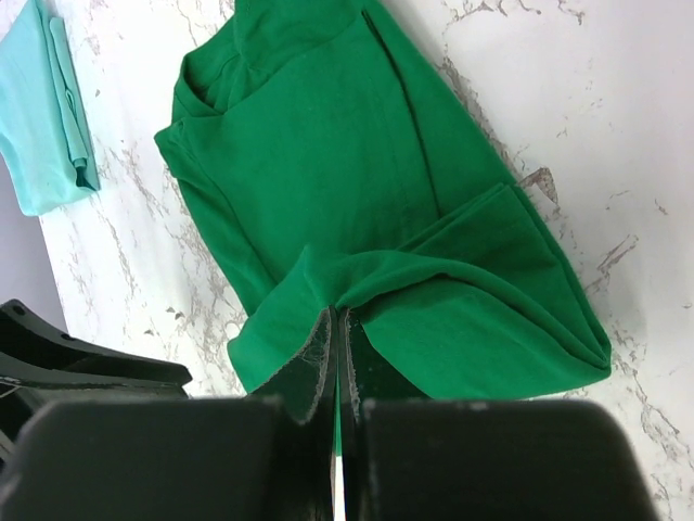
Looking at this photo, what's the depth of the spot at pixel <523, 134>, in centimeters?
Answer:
17.9
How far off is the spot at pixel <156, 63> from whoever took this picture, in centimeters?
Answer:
34.3
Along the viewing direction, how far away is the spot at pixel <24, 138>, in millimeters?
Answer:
503
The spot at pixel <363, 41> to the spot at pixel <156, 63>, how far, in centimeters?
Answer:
22.1
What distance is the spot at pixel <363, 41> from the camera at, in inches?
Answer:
8.0
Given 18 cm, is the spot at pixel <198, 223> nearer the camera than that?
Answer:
No
